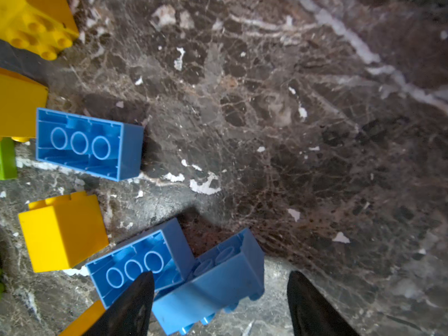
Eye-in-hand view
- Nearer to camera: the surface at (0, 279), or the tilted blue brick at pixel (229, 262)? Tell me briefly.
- Closer: the tilted blue brick at pixel (229, 262)
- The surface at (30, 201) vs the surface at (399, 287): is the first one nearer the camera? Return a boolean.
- False
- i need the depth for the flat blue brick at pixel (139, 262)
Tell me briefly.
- Maybe 11.3 cm.
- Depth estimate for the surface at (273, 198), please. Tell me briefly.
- Roughly 11.4 cm.
